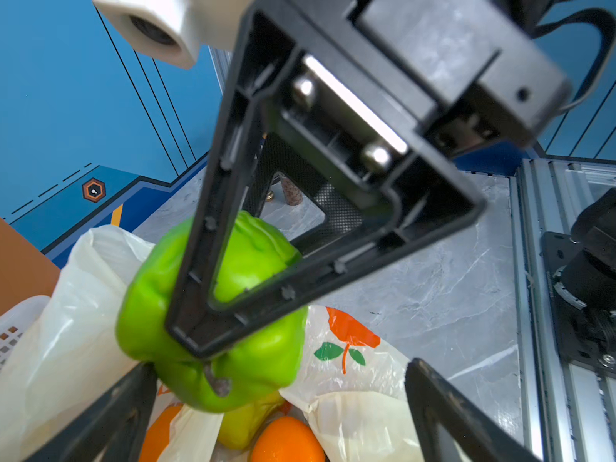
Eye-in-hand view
- What's the camera's distance to the surface at (212, 168)?
- about 6.3 cm
- How far is the surface at (116, 123) to the surface at (212, 168)?
- about 61.5 cm
- Compare the depth of the surface at (12, 321) and the surface at (72, 86); which is closer to the camera?
- the surface at (12, 321)
- Tell me how far into the scene the surface at (179, 117) sits, measured from the camera.
- about 63.8 cm
- Figure out the depth difference between the surface at (111, 137) and the closer surface at (420, 428)
- about 41.0 cm
- The surface at (116, 123) is less than 110 cm from camera, true? Answer yes or no.
- yes
- Taking depth into account, what's the distance between the surface at (111, 137) and the surface at (12, 321)?
- about 35.4 cm
